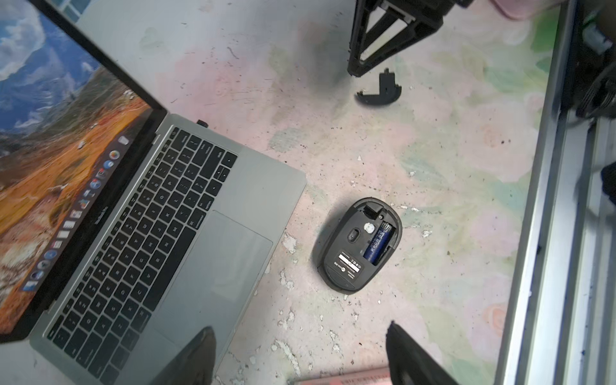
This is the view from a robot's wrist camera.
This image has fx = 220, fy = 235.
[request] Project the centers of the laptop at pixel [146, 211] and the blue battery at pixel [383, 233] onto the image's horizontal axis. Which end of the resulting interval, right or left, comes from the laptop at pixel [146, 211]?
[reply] left
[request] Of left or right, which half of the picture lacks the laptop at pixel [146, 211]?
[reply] right
